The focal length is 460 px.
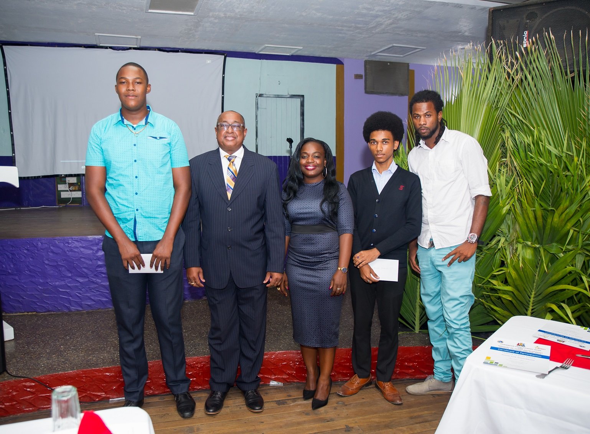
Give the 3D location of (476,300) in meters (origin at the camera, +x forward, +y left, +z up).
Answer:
(2.96, -1.17, -0.54)

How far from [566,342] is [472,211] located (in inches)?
44.1

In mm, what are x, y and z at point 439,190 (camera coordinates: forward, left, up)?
(2340, -740, 138)

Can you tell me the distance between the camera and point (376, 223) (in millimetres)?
2324

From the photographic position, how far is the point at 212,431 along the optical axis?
2.18m

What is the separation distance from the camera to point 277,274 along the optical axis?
228 centimetres

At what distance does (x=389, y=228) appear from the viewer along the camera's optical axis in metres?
2.31

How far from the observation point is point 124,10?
5500 millimetres

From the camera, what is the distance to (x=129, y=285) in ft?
7.06

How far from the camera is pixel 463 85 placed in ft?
9.48

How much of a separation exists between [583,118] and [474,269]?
104cm

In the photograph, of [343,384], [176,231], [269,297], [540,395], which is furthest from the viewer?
[269,297]

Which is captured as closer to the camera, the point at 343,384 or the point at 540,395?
the point at 540,395

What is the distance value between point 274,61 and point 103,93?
9.55 feet

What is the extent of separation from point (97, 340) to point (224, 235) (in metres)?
1.46

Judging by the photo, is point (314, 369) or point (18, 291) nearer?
point (314, 369)

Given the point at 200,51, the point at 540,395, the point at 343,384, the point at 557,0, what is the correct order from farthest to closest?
the point at 200,51 → the point at 557,0 → the point at 343,384 → the point at 540,395

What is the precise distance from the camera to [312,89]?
832 cm

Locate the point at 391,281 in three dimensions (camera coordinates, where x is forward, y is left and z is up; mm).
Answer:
(2338, -494, -332)

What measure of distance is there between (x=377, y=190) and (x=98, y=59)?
6.24 metres

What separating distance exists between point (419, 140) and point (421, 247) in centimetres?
60

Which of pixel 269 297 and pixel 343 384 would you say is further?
pixel 269 297

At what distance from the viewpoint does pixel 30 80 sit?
6.81 meters
